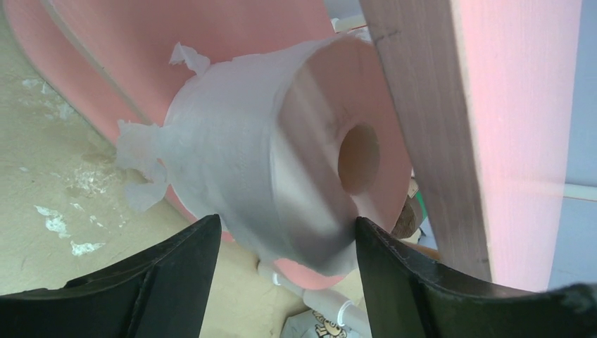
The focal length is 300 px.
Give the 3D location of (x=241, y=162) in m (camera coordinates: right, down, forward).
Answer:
(-0.024, -0.003, 0.121)

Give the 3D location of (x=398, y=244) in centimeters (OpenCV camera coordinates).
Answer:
(3.2, 2.5, 10.2)

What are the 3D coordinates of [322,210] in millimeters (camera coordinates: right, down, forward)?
(9, 17, 127)

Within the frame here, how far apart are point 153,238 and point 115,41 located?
27.8 cm

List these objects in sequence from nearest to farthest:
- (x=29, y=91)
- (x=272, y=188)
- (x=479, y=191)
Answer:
(x=479, y=191) → (x=272, y=188) → (x=29, y=91)

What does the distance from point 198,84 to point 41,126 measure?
0.22 metres

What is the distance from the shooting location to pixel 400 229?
70.2cm

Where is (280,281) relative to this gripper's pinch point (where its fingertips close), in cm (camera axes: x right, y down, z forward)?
(-2.5, 14.2, 30.6)

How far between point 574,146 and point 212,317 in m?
0.60

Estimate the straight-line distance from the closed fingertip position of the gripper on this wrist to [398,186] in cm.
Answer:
6.8

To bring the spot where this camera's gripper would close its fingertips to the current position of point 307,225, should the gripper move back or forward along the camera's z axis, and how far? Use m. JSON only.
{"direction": "back", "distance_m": 0.025}

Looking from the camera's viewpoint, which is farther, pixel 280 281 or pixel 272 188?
pixel 280 281

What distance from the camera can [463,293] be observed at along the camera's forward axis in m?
0.06

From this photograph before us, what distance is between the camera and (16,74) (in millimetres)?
268

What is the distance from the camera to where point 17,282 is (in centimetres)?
28.5

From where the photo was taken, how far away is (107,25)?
149mm

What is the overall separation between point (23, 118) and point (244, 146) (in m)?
0.28

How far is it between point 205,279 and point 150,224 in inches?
11.22

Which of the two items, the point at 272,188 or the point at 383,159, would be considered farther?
the point at 383,159

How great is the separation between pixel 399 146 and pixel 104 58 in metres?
0.16

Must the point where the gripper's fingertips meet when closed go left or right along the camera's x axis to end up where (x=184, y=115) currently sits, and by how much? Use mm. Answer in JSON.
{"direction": "left", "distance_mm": 54}

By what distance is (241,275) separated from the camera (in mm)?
474

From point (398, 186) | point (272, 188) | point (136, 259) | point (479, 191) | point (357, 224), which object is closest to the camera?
point (479, 191)

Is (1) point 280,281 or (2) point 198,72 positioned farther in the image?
(1) point 280,281

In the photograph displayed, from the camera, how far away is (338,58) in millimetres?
124

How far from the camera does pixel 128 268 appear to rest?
0.267ft

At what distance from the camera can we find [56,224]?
0.30m
